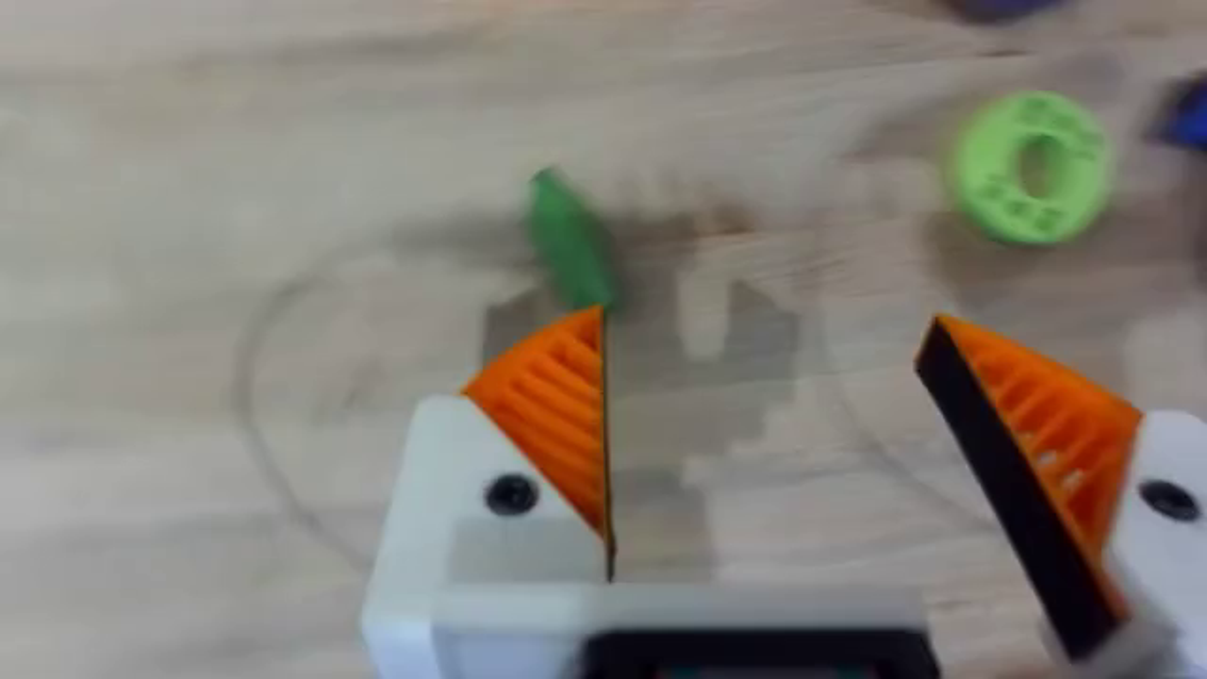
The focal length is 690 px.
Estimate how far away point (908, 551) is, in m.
0.430
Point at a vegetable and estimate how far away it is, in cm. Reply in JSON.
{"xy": [568, 238], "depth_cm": 40.7}
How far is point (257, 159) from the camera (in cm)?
40.8
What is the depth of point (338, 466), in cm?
40.2
